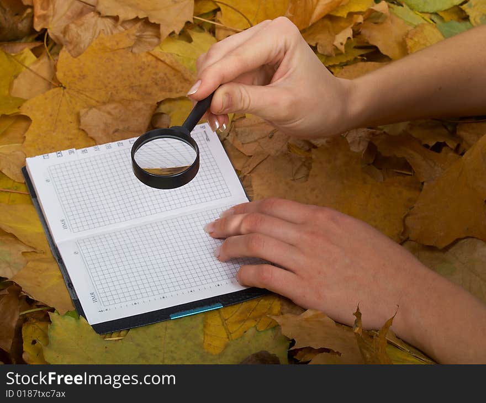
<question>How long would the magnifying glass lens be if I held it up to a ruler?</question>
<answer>Approximately 4 cm</answer>
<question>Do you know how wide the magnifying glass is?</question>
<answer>Approximately 5 cm</answer>
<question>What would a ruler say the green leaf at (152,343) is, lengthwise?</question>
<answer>Approximately 16 cm</answer>
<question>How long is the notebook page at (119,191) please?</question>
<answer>Approximately 15 cm</answer>
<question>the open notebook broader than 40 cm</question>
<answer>No</answer>
